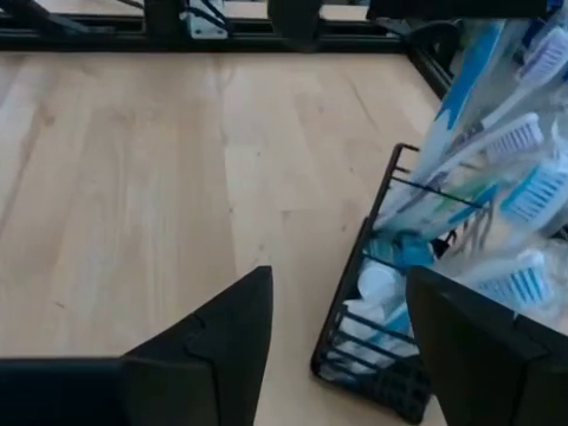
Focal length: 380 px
**Question:** Can you tell me which is farther away, the spot at pixel (341, 168) or the spot at pixel (212, 71)? Return JSON.
**Answer:** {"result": "spot at pixel (212, 71)"}

**Question:** Compute the depth of the spot at pixel (90, 215) in camera coordinates. (in m) Return JSON.
**Answer:** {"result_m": 0.343}

**Question:** The spot at pixel (446, 66) — depth (m)? Return JSON.
**Answer:** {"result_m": 0.567}

**Question:** Does the spot at pixel (217, 95) or the spot at pixel (381, 295) sit farther from the camera? Return JSON.
**Answer:** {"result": "spot at pixel (217, 95)"}

**Question:** How far is the spot at pixel (252, 110) from where the picture was taken (m)? Return JSON.
**Answer:** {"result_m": 0.467}

**Question:** Please determine how far apart the spot at pixel (252, 110) and the spot at pixel (217, 95) are. (in m) Return JSON.
**Answer:** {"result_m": 0.053}

